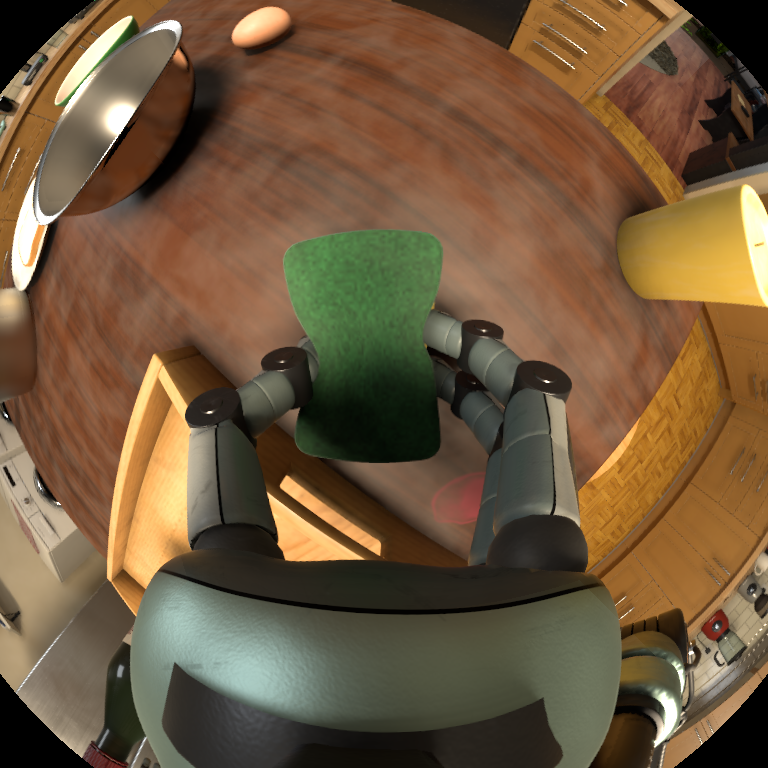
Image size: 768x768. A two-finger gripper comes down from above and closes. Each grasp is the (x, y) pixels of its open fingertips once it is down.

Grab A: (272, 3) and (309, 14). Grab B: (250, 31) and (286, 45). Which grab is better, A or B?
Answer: B

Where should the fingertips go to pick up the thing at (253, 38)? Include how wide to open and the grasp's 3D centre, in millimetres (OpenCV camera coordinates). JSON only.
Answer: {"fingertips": [[239, 58], [296, 20]], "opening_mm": 65, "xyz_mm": [-101, -303, 103]}

